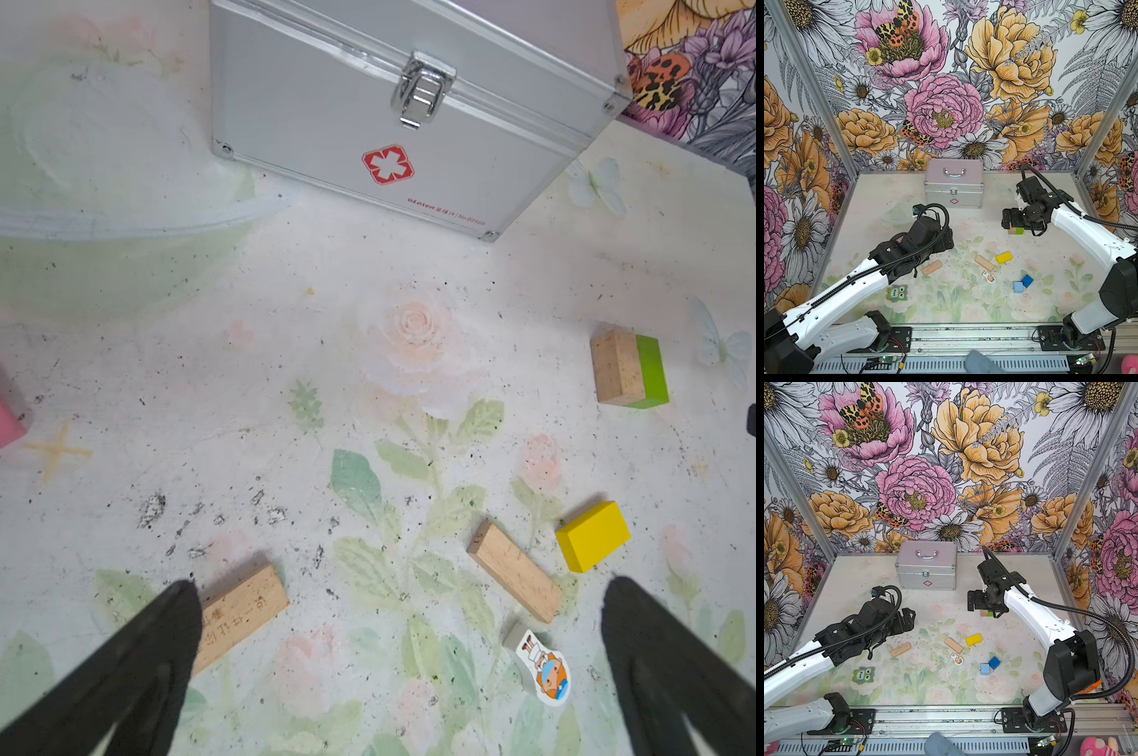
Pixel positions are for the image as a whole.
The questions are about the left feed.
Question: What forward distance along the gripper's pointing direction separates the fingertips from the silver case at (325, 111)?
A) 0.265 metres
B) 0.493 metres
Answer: A)

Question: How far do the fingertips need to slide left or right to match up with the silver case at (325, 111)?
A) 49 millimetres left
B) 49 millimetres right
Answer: A)

